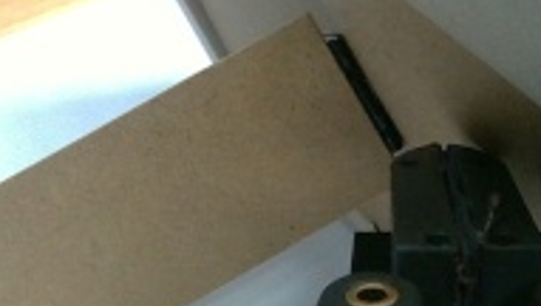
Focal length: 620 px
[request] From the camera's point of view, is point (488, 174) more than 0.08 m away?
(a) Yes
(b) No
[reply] (a)
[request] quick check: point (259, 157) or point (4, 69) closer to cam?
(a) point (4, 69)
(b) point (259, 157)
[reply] (b)
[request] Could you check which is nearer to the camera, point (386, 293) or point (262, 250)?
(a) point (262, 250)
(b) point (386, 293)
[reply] (b)
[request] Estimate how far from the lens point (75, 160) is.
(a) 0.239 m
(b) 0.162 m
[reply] (b)
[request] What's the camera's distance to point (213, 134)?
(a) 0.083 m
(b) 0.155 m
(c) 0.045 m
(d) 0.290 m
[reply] (b)
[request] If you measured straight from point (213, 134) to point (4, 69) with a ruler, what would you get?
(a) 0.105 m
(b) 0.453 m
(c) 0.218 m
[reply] (c)
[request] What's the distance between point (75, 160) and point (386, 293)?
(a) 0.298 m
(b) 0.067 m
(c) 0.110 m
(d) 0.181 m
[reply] (c)
